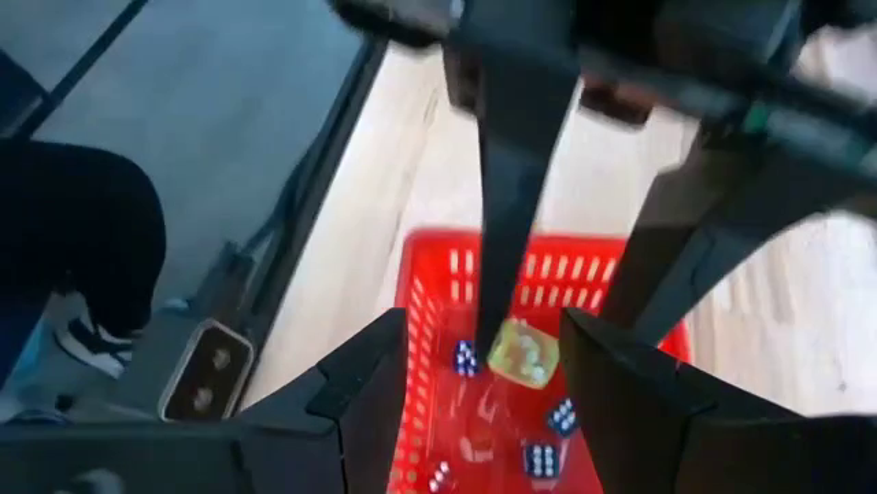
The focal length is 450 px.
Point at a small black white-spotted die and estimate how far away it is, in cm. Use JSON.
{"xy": [463, 350], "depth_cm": 21.4}
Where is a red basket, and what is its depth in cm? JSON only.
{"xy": [473, 419], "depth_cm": 21.0}
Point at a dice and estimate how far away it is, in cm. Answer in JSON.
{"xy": [562, 416], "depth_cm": 19.8}
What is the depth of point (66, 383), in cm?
100.5
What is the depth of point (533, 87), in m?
0.094
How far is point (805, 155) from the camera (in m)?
0.089
